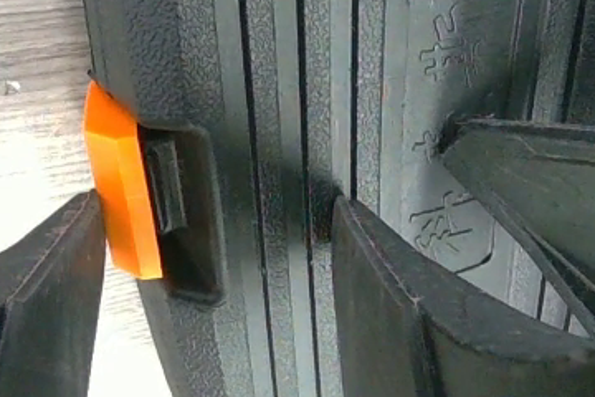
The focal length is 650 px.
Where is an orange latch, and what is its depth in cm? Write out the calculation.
Position in the image: (111, 129)
Opposite edges: (102, 88), (139, 278)
Apparent size = sqrt((139 - 102)^2 + (278 - 88)^2) = 194 px
Actual size ≈ 4.1 cm
Depth = focal length * actual size / apparent size = 650 * 4.1 / 194 = 13.7 cm
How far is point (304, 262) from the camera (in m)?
0.148
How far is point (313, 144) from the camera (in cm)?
13.5
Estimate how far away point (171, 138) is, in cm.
12.7
